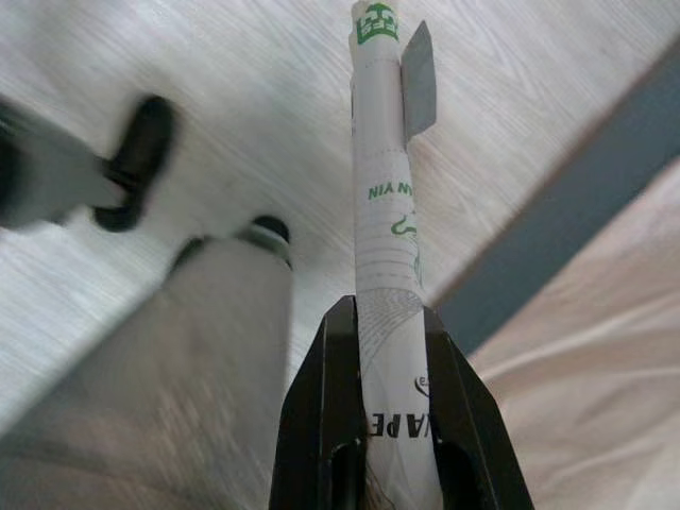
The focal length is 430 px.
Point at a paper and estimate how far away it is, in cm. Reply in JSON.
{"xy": [400, 457], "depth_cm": 6.6}
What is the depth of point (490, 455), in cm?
6.3
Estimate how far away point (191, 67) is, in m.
0.563
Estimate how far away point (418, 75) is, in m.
0.123
